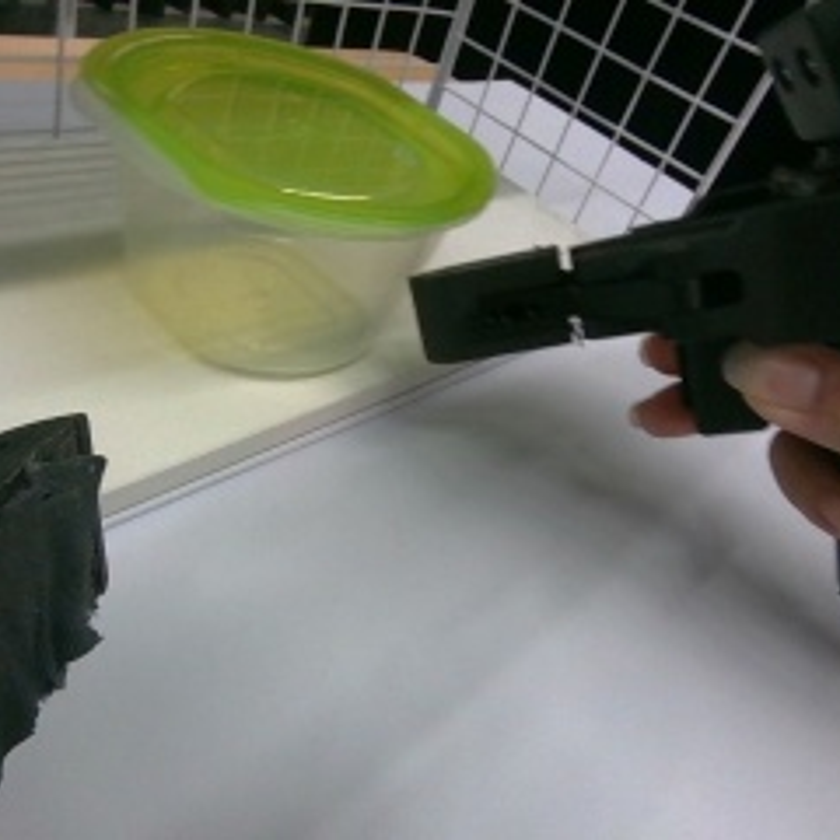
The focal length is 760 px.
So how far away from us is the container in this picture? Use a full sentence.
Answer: The z-distance from the camera to the container is 16.9 cm.
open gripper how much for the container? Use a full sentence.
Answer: The container is approximately 9.6 cm in width.
